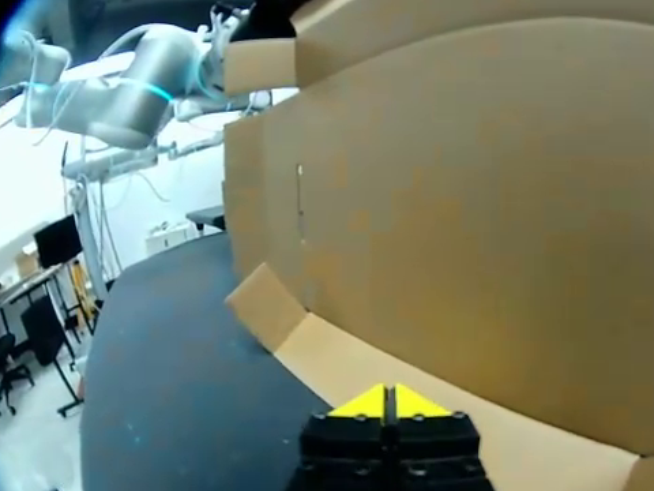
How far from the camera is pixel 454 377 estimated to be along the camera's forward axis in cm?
11.1

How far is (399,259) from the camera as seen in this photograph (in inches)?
4.75

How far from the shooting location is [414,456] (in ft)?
0.20

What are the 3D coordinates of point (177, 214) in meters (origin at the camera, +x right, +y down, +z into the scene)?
(-1.542, -0.341, 2.632)

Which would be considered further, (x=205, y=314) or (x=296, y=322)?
(x=205, y=314)

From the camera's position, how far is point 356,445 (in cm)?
6.5

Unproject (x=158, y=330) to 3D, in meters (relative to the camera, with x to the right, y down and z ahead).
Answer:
(-0.156, 0.069, 0.218)

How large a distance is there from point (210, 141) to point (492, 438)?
2.38 m

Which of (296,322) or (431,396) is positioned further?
(296,322)

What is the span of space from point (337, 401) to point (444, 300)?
7.0cm

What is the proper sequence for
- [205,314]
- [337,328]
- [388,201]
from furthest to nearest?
[205,314], [337,328], [388,201]

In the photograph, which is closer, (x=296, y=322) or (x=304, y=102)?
(x=304, y=102)

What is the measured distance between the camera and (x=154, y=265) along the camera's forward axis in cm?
47.0

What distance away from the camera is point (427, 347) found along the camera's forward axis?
12.1cm

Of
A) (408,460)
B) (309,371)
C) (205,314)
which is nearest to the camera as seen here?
(408,460)

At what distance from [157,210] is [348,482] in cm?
302.2

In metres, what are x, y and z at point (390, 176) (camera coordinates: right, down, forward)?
(0.025, -0.029, 0.114)

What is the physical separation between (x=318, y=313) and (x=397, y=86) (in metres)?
0.14

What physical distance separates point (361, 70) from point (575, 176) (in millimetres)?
100

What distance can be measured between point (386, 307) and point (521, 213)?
0.270ft

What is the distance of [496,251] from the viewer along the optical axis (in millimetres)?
83

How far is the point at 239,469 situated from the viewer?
87mm

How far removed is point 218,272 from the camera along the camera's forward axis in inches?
14.31
